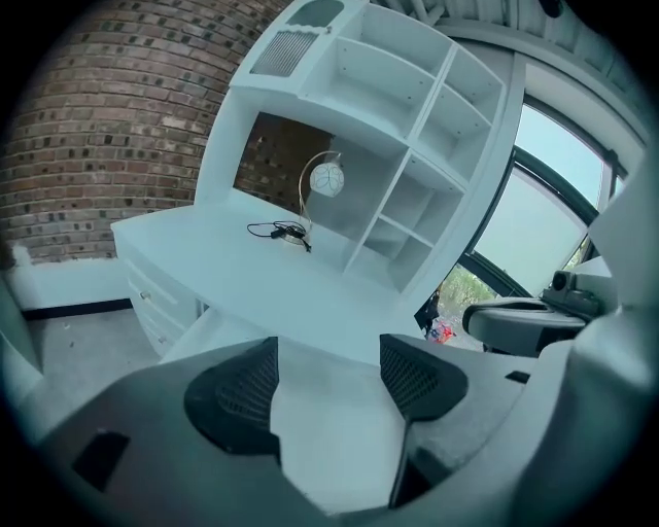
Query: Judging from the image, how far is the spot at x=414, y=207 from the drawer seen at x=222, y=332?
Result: 95.2cm
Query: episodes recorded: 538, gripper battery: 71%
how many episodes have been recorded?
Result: 538 episodes
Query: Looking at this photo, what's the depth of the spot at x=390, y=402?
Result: 32.3cm
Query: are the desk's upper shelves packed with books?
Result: No, the upper shelves are empty.
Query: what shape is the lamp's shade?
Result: Round, like a globe
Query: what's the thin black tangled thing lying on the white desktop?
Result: A power cord
